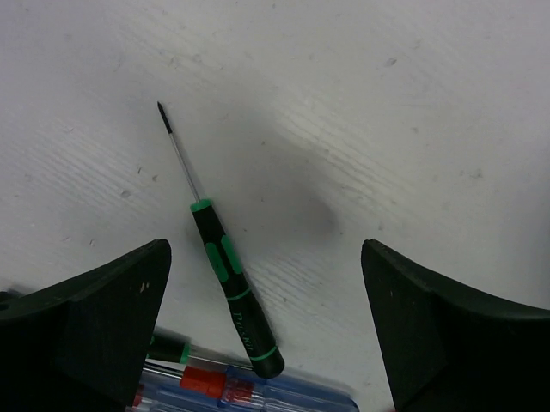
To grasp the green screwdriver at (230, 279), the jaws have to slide left.
